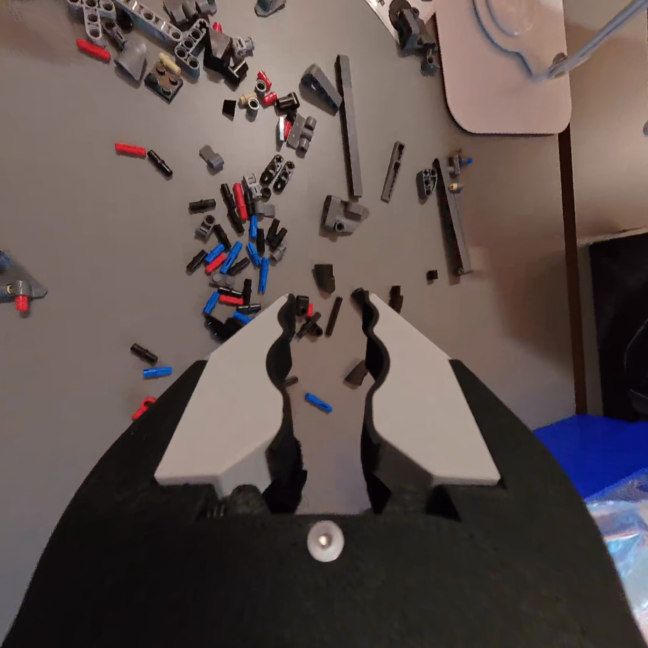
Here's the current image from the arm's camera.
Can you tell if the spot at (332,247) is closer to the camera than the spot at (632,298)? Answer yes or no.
Yes.
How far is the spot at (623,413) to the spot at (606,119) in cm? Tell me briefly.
Looks like 33.9 centimetres.
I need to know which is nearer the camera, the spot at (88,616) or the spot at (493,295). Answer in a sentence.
I'd say the spot at (88,616).
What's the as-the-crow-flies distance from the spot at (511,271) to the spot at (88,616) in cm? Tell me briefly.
Looks like 35.9 centimetres.
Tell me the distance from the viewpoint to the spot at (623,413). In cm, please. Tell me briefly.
Estimated at 35.0 centimetres.
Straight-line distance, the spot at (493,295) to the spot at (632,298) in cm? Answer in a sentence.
My estimate is 16.1 centimetres.
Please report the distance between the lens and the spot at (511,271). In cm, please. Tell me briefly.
About 31.0 centimetres from the camera.
